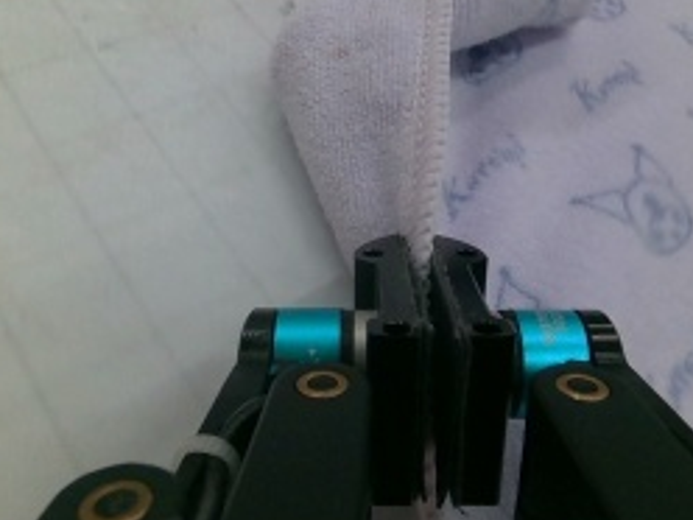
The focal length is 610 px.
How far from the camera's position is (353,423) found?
6.4 cm

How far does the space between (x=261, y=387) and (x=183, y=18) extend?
11.1 centimetres

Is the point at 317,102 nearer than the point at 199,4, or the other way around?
the point at 317,102

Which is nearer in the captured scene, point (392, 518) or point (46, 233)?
point (392, 518)

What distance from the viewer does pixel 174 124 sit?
0.434ft

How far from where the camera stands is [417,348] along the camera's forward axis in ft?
0.25

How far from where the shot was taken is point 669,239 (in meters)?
0.13

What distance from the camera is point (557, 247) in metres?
0.12

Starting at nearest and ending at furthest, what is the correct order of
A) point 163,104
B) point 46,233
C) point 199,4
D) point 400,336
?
point 400,336
point 46,233
point 163,104
point 199,4

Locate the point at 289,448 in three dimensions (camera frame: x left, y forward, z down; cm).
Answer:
(0.6, 6.1, 1.9)

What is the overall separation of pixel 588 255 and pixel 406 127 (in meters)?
0.04

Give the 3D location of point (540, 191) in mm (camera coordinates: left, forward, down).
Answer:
(-42, 131, -15)

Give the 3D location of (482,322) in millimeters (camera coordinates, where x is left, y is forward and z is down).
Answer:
(-17, 77, 8)

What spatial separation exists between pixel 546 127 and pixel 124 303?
0.341ft

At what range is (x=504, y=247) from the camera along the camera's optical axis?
0.12 metres

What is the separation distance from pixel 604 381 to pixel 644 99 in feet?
0.40

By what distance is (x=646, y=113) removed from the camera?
0.16m

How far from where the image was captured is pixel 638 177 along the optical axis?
142 millimetres

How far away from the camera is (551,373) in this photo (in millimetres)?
73

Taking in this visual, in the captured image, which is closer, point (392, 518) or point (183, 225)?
point (392, 518)

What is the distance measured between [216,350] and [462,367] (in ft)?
0.16

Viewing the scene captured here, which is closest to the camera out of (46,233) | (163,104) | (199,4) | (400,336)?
(400,336)

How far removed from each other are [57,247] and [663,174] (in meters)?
0.14
